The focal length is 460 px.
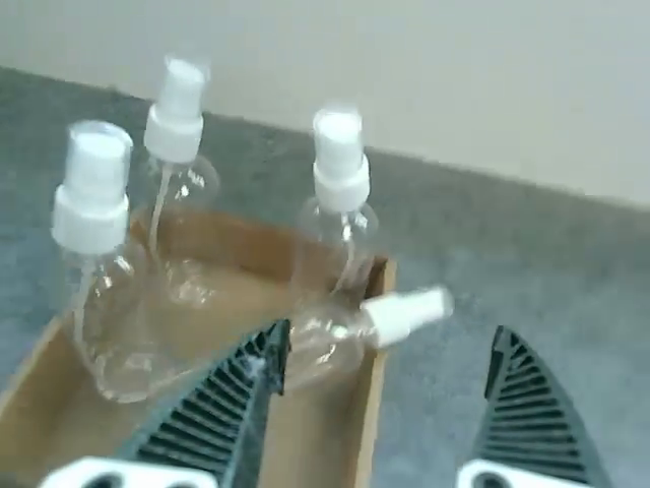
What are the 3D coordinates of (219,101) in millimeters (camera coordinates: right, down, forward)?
(-101, -123, 395)

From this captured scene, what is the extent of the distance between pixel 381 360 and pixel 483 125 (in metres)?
0.234

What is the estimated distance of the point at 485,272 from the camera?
320mm

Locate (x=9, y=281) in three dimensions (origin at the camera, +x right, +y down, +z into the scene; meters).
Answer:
(-0.191, 0.021, 0.268)

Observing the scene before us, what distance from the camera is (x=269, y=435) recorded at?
0.228 m

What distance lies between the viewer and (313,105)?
38.3 centimetres

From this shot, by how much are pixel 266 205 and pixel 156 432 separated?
0.866 ft

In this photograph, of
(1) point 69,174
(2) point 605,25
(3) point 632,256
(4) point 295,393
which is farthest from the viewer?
(3) point 632,256

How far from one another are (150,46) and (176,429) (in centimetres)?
37.1

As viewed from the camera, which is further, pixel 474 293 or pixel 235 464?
pixel 474 293

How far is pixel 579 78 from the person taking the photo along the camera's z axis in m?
0.329

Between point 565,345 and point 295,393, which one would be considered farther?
point 565,345

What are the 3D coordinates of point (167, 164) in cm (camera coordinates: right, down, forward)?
(-7.5, -3.6, 20.4)

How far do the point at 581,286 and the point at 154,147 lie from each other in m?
0.289

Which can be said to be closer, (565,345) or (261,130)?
(565,345)

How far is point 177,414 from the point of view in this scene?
8.5cm

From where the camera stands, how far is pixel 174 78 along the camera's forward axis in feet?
0.576

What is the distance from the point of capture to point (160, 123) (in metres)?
0.187

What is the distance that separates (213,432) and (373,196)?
28.7cm

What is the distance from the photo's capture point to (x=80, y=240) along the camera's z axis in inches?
5.98

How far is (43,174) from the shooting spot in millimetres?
327

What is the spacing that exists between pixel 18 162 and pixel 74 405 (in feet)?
0.659

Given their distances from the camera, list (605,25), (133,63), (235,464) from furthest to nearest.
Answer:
(133,63), (605,25), (235,464)
